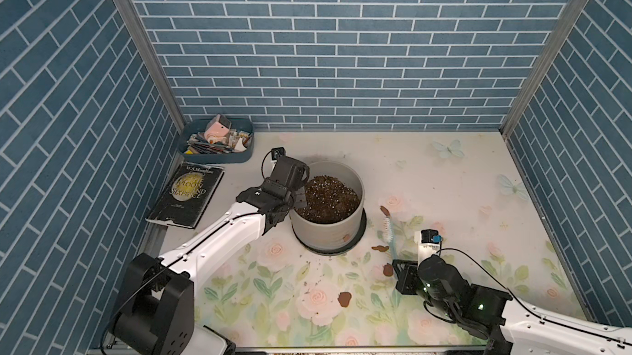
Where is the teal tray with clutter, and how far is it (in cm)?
(217, 139), 112.9 cm
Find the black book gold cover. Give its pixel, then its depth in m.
(181, 203), 1.012 m
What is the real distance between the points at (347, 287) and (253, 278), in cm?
24.8
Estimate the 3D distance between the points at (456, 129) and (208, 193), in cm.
91.7
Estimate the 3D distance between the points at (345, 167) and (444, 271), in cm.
39.1
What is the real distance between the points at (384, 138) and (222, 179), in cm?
57.6
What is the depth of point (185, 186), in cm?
105.5
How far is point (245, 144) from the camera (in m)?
1.155
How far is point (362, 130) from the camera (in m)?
1.282
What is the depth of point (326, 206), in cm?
91.5
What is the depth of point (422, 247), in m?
0.748
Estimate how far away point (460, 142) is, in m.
1.211
